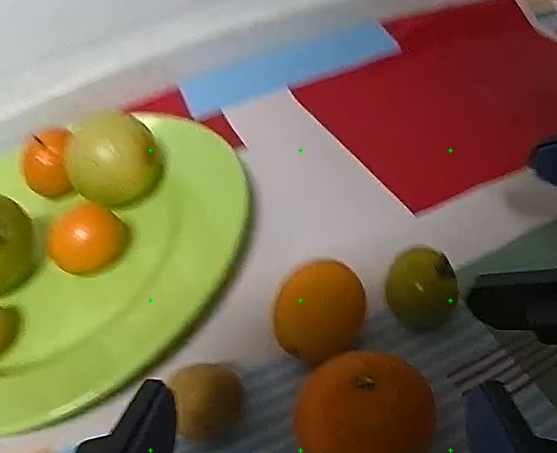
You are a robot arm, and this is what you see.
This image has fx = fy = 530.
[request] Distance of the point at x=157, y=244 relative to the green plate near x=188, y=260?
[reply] About 31 millimeters, straight-line.
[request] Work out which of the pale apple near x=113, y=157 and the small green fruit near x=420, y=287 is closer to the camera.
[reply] It's the small green fruit.
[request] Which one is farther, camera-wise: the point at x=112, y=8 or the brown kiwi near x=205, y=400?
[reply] The point at x=112, y=8 lies farther out.
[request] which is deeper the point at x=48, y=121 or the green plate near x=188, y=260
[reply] The point at x=48, y=121 sits farther back.
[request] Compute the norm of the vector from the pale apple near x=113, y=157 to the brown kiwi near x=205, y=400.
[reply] Estimated: 139 millimeters.
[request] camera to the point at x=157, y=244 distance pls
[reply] 244 millimeters, roughly.
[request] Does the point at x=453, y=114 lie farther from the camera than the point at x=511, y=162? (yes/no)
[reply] yes
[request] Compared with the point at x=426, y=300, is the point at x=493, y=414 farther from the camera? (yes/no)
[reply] no
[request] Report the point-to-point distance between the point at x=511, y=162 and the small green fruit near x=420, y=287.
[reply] Close to 119 millimeters.
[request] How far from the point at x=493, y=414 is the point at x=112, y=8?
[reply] Around 332 millimeters.
